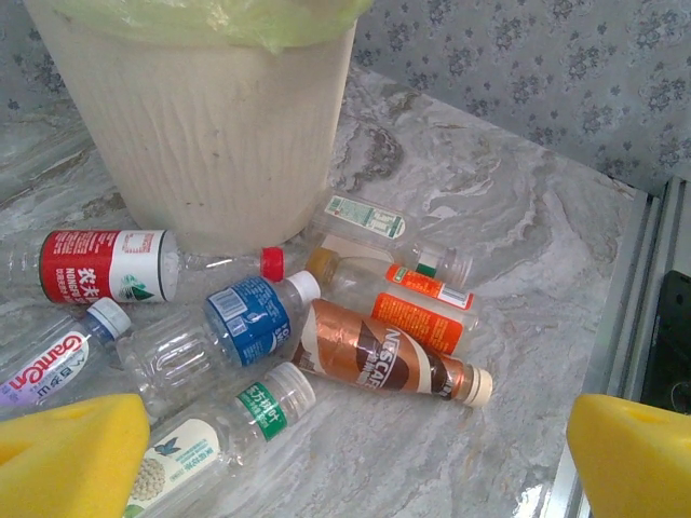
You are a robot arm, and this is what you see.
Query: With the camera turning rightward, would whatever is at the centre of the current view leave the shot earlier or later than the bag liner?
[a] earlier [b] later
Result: b
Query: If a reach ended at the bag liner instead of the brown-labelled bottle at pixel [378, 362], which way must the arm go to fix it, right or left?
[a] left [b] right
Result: b
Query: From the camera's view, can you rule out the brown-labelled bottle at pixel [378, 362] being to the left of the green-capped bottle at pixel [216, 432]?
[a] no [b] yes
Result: b
